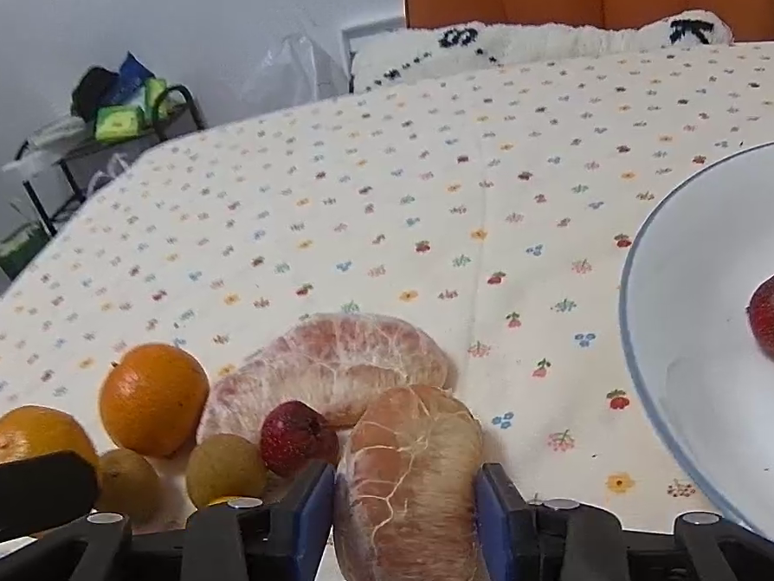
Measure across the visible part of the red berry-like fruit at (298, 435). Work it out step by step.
Real span ≈ 2.4 cm
Opposite edges: (259, 452), (329, 423)
Span in pixels = √((329 − 259)² + (452 − 423)²) = 76 px
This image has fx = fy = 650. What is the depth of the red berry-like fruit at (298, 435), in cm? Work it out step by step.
Distance from the camera = focal length × real span ÷ span in pixels = 650 × 2.4 ÷ 76 = 20.5 cm
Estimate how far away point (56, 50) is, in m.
1.756
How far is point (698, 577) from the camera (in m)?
0.073
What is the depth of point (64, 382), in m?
0.288
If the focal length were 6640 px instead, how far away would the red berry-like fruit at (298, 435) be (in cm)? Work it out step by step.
Distance from the camera = focal length × real span ÷ span in pixels = 6640 × 2.4 ÷ 76 = 209.7 cm
